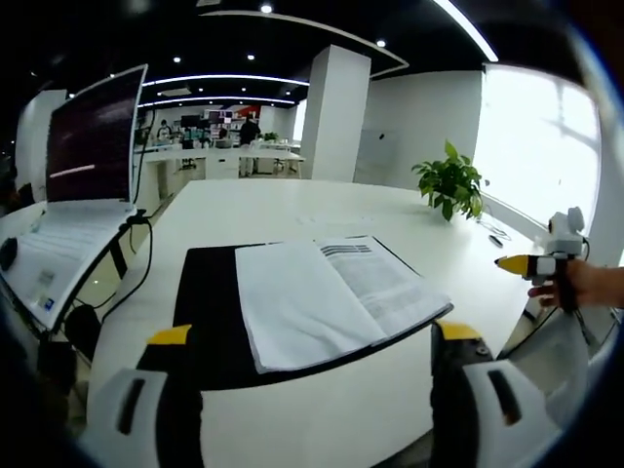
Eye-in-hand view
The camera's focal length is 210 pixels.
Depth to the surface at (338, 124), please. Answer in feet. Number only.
8.9

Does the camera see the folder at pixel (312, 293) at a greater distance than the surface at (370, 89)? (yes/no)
no

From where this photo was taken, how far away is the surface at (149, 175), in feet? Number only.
5.9

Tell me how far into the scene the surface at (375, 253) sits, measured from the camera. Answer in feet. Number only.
1.6

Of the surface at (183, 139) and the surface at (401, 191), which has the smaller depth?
surface at (401, 191)

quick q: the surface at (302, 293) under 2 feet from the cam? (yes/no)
yes

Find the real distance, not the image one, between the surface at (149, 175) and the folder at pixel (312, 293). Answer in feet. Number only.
8.5

